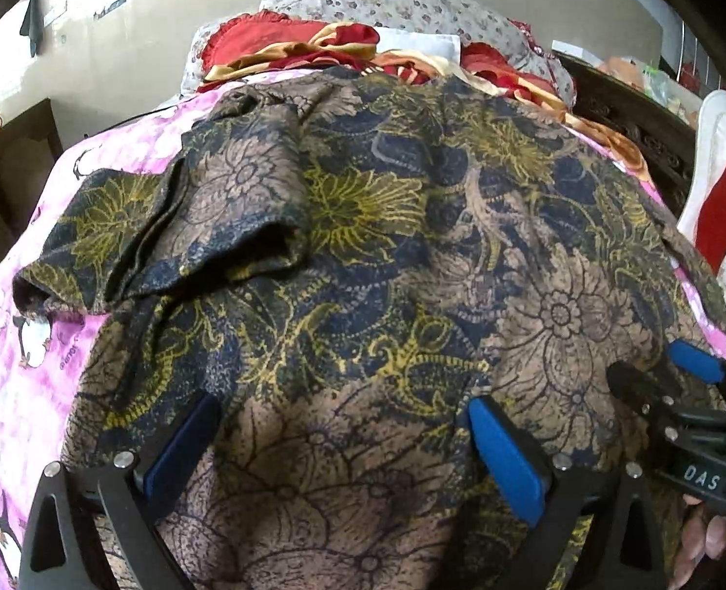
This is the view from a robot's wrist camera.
closest to cam between the point at (179, 131) and the dark batik shirt near (355, 250)? the dark batik shirt near (355, 250)
How much more distant than the point at (336, 381) is the point at (525, 154)? Round it. Write numbers in words. four inches
Is the point at (211, 166) at a shallower depth than the point at (292, 260)? Yes or no? no
From this vantage point, how far off is the point at (404, 115)? Round it. Write numbers in words. eight inches
